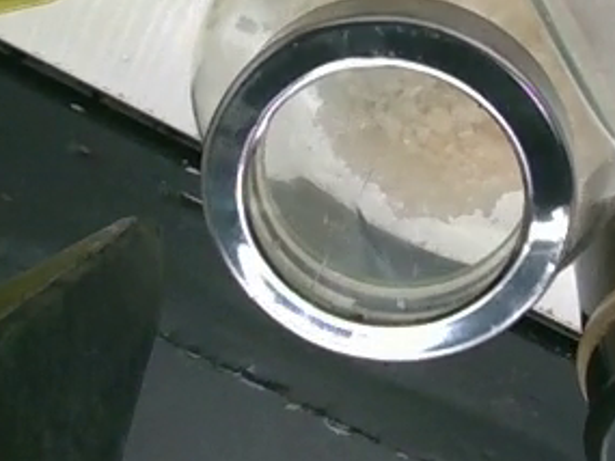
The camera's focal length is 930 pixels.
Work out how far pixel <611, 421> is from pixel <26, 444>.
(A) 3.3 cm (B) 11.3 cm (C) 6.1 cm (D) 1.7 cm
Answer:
B
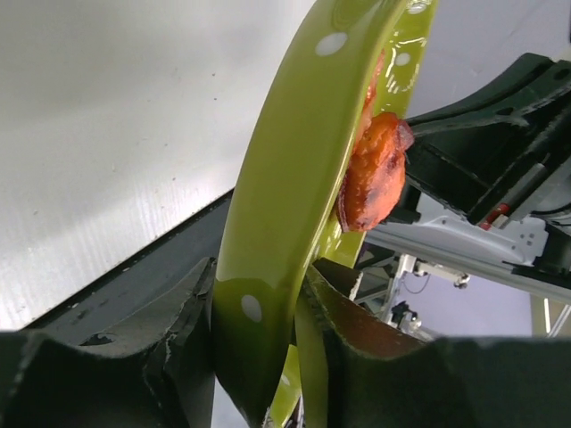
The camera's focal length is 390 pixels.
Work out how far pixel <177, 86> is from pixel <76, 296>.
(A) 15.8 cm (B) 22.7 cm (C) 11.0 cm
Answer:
A
